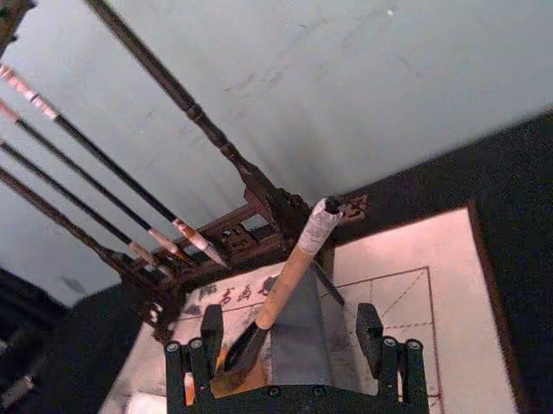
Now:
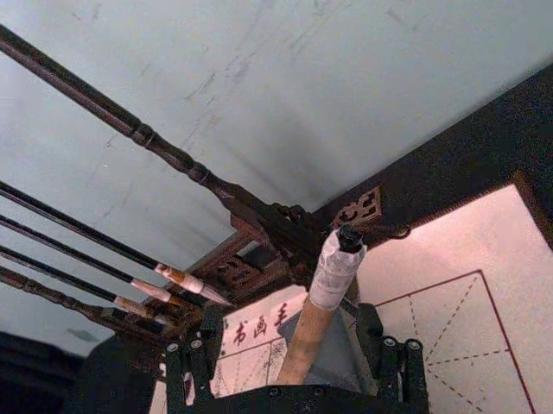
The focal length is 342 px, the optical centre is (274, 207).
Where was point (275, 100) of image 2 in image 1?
[296, 107]
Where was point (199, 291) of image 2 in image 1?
[203, 248]
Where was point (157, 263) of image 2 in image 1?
[175, 217]
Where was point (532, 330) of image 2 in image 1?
[450, 311]
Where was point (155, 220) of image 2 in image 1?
[171, 188]
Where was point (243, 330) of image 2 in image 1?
[229, 295]
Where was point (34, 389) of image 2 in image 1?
[16, 325]
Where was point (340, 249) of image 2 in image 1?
[325, 210]
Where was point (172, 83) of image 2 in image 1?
[216, 75]
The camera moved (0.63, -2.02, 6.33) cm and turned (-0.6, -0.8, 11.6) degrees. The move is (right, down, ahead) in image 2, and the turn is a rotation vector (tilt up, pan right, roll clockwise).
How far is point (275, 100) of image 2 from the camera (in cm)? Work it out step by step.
Match in image 1: (296, 107)
Lens distortion: small
Corrected for the turn = (296, 107) rotated by (0.6, 0.8, -11.6) degrees = (280, 100)
Disparity in x = 280 - 275 = 5 px, too small to triangulate
Depth: about 30.6 cm
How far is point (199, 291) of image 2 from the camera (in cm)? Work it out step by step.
Match in image 1: (203, 248)
Lens distortion: small
Corrected for the turn = (203, 248) rotated by (0.6, 0.8, -11.6) degrees = (217, 257)
Disparity in y = 257 - 291 = -34 px
Pixels from centre = 257 - 207 = 50 px
Depth = (focal length * move down - pixels from centre * move ahead) / disparity = (342 * (-2.02) - 50 * 6.33) / (-34) = (-690.84 - 316.5) / (-34) = -1007.34 / (-34) = 29.6 cm
